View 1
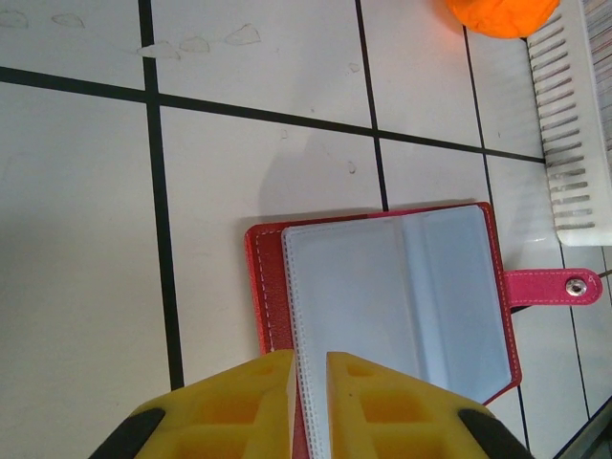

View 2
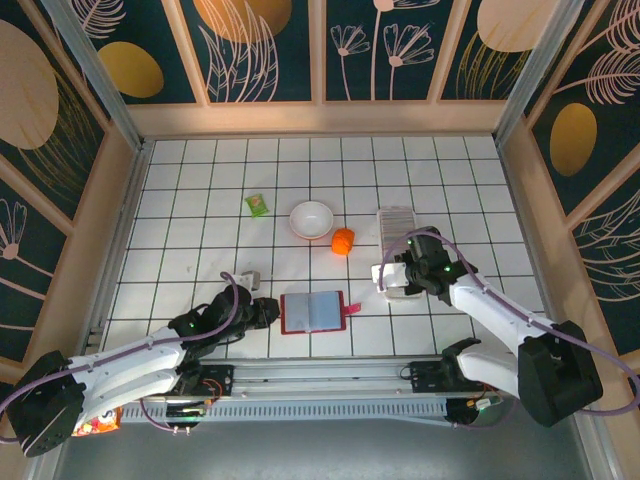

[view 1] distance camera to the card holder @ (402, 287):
0.164 meters
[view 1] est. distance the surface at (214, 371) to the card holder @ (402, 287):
0.087 meters
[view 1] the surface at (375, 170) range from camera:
0.171 meters
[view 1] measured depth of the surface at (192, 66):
0.123 meters
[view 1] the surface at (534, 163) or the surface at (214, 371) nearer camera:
the surface at (214, 371)
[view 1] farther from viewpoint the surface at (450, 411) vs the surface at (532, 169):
the surface at (532, 169)
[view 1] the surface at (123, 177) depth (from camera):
0.106 meters
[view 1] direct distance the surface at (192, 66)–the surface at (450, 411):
0.120 meters
